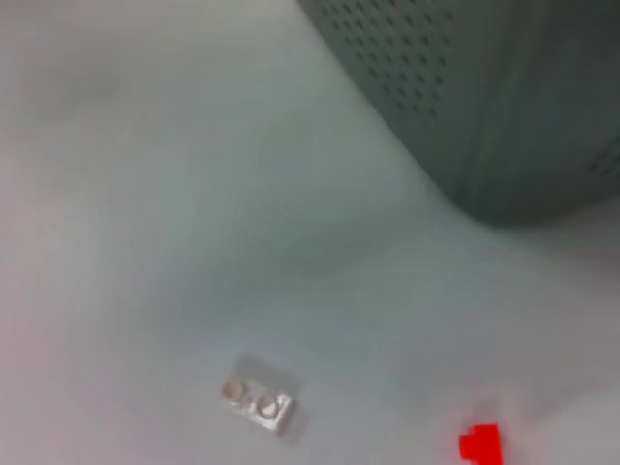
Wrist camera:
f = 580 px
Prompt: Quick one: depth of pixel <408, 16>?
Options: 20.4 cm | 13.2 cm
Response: 20.4 cm

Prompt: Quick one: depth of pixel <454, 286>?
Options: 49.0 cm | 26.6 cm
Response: 26.6 cm

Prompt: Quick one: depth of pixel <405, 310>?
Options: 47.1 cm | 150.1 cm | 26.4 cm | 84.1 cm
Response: 26.4 cm

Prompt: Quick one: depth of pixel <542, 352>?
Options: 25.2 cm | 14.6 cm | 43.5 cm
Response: 25.2 cm

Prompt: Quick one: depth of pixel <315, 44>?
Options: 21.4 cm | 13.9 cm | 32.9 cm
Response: 32.9 cm

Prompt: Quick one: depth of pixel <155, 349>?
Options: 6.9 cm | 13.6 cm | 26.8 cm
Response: 26.8 cm

